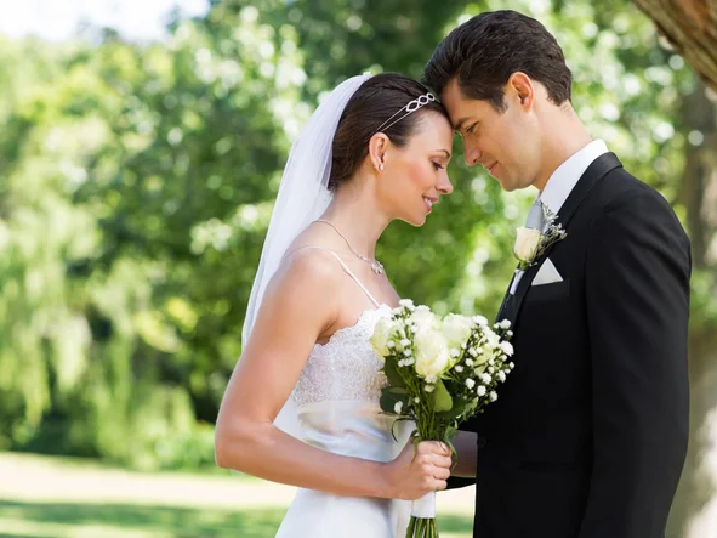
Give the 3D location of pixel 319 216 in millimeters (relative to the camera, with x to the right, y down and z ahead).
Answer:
(-130, -175, 3516)

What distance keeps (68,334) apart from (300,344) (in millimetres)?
20230

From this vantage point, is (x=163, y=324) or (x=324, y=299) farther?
(x=163, y=324)

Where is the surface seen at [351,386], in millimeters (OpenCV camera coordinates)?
(-22, 358, 3184)

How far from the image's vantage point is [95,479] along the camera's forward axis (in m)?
23.3

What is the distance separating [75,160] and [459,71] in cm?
1913

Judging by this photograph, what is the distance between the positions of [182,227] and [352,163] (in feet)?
29.1

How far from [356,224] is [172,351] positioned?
2257 centimetres

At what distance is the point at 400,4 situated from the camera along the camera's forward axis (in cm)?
1051

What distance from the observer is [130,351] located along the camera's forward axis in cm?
2314

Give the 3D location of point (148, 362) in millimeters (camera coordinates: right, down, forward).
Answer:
(-4805, 2139, 23966)

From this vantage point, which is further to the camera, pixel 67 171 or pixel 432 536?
pixel 67 171

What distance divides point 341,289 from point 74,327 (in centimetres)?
2023

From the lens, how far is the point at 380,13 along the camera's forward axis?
1061 centimetres

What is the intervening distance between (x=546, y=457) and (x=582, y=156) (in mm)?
830

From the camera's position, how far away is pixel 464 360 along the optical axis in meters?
2.81

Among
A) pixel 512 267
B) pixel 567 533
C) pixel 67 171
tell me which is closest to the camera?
pixel 567 533

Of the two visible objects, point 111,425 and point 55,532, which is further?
point 111,425

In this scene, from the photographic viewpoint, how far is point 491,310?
1343 centimetres

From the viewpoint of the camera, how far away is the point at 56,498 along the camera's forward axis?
19356 millimetres

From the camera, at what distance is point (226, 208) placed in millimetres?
11593

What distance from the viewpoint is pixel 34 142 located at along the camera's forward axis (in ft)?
73.0

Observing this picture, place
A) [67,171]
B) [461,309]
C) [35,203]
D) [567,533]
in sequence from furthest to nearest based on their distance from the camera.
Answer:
[35,203] → [67,171] → [461,309] → [567,533]
